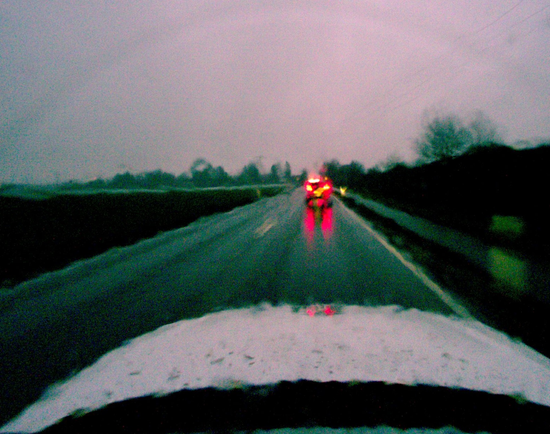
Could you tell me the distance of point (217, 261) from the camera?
22.7 feet

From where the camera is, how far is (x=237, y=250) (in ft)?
25.5

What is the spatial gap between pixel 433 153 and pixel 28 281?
84.3 feet

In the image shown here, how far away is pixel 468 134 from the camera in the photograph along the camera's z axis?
29034mm

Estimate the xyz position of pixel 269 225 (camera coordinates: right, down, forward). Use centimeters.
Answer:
(-16, 28, 1198)

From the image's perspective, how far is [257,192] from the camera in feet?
115

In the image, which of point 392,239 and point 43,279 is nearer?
point 43,279

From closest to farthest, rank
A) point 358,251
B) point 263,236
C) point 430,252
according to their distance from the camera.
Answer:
point 358,251
point 430,252
point 263,236

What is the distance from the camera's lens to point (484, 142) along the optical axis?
28.5 m

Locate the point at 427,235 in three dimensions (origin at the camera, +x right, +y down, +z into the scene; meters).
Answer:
(4.13, 0.52, 8.71)

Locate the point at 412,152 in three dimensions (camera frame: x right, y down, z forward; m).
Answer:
(11.39, -5.23, 26.02)

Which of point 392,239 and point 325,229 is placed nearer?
point 392,239

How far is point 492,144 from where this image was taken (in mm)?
27355

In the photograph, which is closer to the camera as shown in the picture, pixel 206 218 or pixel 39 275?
pixel 39 275

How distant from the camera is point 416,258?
6.59 metres

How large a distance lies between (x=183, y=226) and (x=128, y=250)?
13.4 ft

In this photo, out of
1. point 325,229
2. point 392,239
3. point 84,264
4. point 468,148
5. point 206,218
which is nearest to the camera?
point 84,264

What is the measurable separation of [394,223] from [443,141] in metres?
16.4

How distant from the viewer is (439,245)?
768 centimetres

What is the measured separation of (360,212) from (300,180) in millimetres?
6334

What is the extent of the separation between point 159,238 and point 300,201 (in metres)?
11.8

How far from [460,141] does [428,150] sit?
5.66m

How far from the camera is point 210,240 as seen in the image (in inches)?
364
